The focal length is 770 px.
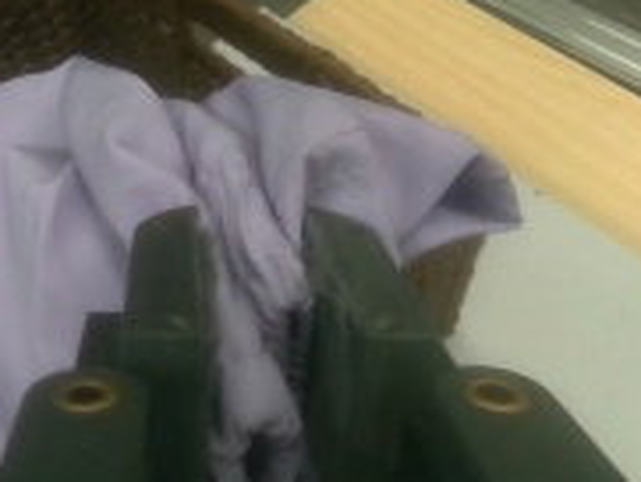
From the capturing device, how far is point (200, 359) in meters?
0.075

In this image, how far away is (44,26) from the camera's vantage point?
396 mm

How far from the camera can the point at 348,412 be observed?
0.078 meters

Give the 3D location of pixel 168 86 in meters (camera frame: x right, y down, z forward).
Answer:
(-0.085, -0.086, 0.420)

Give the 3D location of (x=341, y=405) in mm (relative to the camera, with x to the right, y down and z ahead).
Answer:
(2, 16, 79)

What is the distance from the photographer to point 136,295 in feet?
0.265

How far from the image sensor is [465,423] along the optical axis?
6.8 centimetres

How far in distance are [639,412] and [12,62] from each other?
0.343 m

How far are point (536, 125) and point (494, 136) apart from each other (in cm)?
2.4

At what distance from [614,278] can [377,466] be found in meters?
0.329

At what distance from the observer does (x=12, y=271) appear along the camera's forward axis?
15.0cm

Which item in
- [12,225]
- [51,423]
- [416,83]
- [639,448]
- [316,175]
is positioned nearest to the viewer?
[51,423]

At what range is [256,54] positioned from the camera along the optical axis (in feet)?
1.052

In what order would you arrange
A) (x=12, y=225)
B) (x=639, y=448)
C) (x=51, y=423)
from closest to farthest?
(x=51, y=423), (x=12, y=225), (x=639, y=448)

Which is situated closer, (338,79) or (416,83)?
(338,79)

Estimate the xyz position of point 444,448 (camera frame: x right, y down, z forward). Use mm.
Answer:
(10, 17, 68)

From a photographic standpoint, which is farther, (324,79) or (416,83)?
(416,83)

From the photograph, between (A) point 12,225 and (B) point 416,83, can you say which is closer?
(A) point 12,225

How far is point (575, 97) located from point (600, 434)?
7.81 inches

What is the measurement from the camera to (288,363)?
9.1 cm

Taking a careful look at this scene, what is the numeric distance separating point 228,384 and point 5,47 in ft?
1.176

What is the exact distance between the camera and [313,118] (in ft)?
0.422
